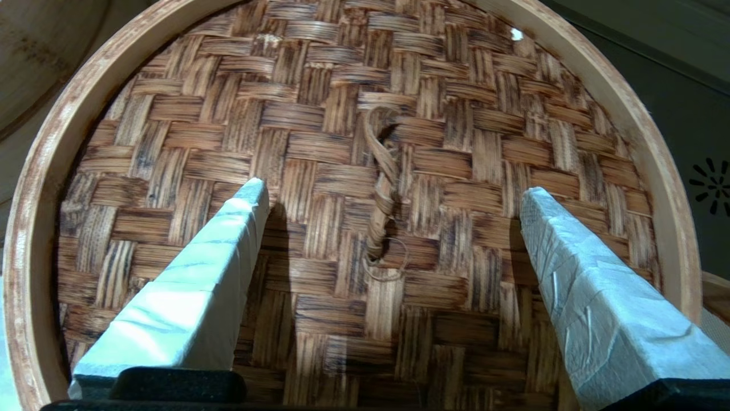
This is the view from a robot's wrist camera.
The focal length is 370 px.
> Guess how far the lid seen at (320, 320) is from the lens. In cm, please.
13.3cm.
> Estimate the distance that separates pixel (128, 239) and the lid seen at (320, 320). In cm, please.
7.9cm.
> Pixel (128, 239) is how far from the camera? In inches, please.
5.5in.
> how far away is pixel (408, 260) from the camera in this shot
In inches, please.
5.5in.
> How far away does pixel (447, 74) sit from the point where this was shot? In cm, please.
16.8cm.
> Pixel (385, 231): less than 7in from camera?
Yes.
